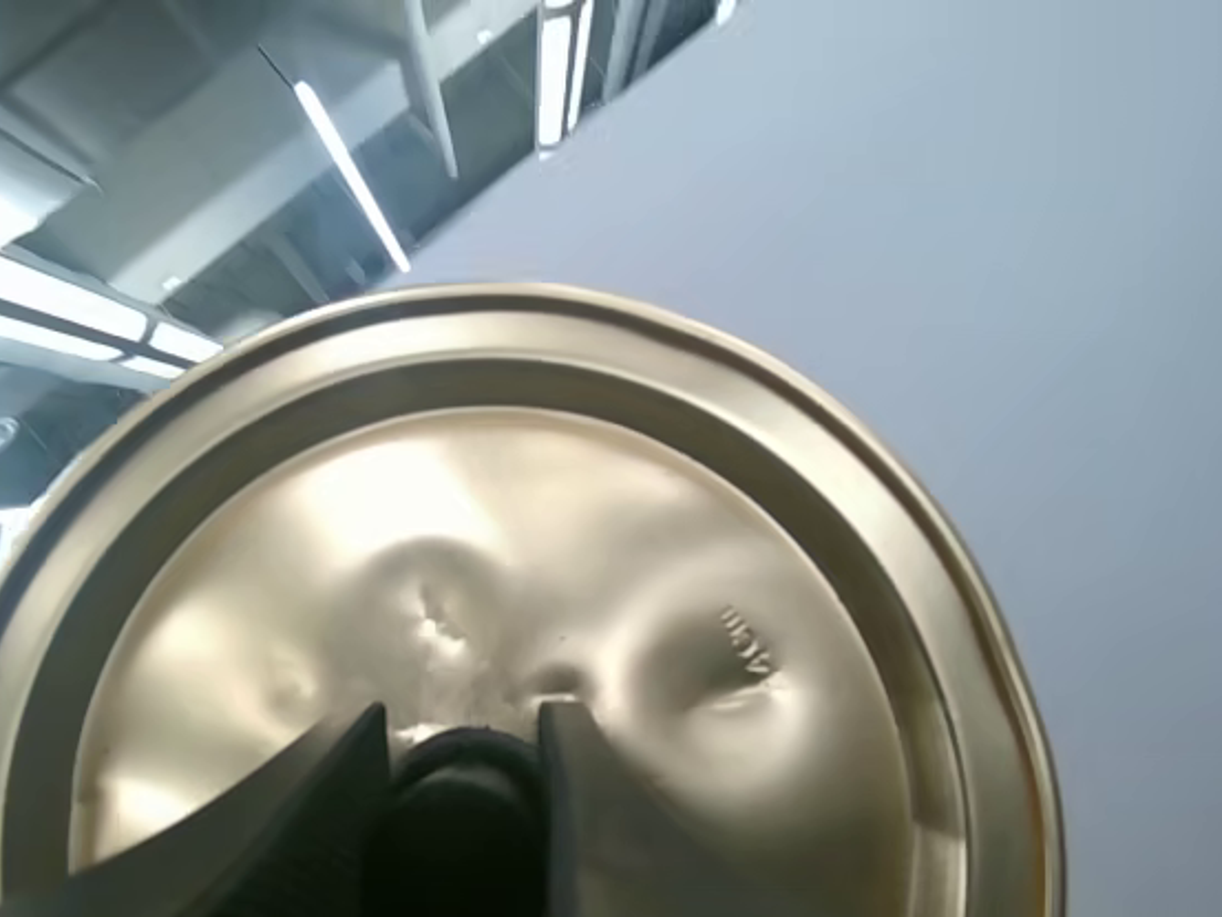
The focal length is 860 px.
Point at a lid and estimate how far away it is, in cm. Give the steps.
Pixel: (460, 507)
Opposite edges: (3, 574), (1031, 705)
Span in pixels = √((1031 - 3)² + (705 - 574)²) = 1036 px
Real span ≈ 17.0 cm
Distance from the camera = focal length × real span / span in pixels = 860 × 17.0 / 1036 = 14.1 cm
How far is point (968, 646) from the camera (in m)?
0.138
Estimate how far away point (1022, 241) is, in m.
0.303
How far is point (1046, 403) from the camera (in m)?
0.295
